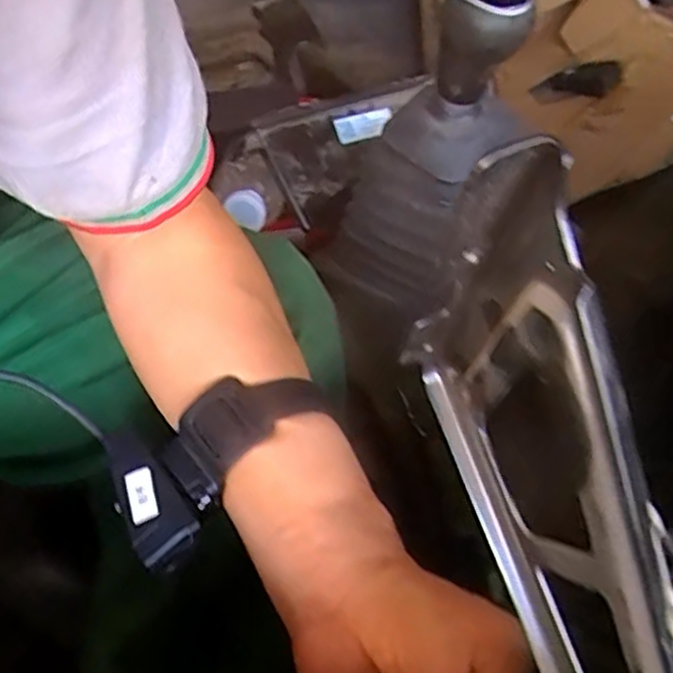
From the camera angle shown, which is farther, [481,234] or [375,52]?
[375,52]

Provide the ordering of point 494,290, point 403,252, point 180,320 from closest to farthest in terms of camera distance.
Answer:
point 494,290, point 180,320, point 403,252

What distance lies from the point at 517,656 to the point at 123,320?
0.236 meters

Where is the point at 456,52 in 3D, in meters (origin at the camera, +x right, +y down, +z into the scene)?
(0.068, -0.159, 0.391)

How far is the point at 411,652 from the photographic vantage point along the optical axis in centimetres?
25.1

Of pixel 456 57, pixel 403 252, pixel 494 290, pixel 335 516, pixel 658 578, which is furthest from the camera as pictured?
pixel 403 252

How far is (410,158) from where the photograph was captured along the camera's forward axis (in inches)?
17.91

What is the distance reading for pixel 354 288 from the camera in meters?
0.537

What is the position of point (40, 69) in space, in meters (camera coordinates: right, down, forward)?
(-0.107, -0.096, 0.256)

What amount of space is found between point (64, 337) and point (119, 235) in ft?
0.319

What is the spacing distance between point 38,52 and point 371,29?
34.47 inches

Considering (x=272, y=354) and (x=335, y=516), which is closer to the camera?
(x=335, y=516)

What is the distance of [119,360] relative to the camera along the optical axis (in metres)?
0.412

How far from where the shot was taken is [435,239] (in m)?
0.457

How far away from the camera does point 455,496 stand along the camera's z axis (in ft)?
1.718

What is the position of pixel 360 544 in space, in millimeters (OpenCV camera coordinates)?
(10, 86, 283)

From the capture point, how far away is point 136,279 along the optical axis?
34.5 cm

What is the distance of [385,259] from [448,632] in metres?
0.303

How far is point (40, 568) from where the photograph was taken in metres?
0.554

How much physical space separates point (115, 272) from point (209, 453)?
111 millimetres

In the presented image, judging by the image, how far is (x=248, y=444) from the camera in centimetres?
31.0

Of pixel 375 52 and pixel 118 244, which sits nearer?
pixel 118 244

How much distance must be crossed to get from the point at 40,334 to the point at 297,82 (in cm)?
44.1
